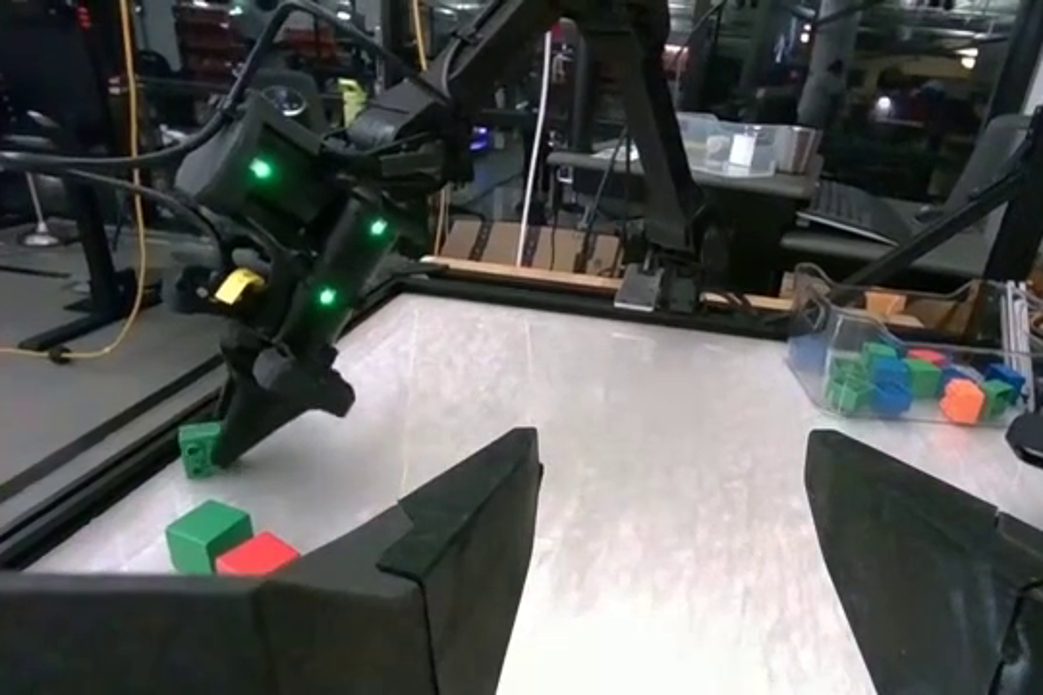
**Question:** If the small green cube at pixel x=197, y=435 and the small blue block at pixel x=893, y=394 were both pushed rightward across the camera's view, which of the small green cube at pixel x=197, y=435 or the small blue block at pixel x=893, y=394 would be in the lead?
**Answer:** the small blue block

**Question:** On a slide of this picture viewed from its reverse side, which way from the small blue block at pixel x=893, y=394 is the small green cube at pixel x=197, y=435, left or right?
**Answer:** right

**Question:** Cutting a taut straight cable from the camera to each object, which object, the green block at pixel x=209, y=531 or the small blue block at pixel x=893, y=394, gets the longer cable?
**Answer:** the small blue block

**Question:** Would lifting the green block at pixel x=209, y=531 straight up in the picture leave it on the left side of the image?
**Answer:** yes

**Question:** After a vertical flip (top swapped with bottom), which half of the image would the green block at pixel x=209, y=531 be in, right or left?
**Answer:** left

